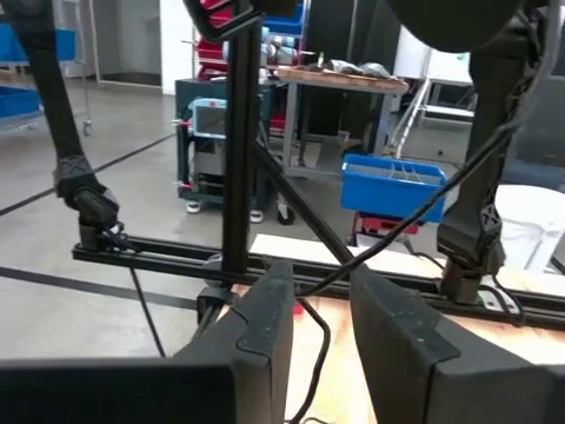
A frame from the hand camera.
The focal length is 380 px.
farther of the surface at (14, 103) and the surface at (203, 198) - The surface at (14, 103).
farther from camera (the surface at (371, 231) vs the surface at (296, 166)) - The surface at (296, 166).
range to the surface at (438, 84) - 4.43m.
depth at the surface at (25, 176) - 2.92m.
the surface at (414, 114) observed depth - 4.49m.
